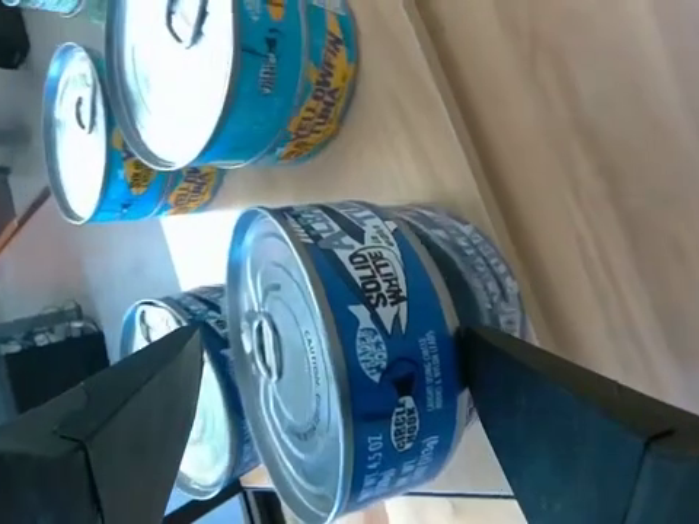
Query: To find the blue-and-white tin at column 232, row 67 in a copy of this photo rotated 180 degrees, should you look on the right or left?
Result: right
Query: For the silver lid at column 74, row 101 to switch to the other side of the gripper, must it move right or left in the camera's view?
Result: right
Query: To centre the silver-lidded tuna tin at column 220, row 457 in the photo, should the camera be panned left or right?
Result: left
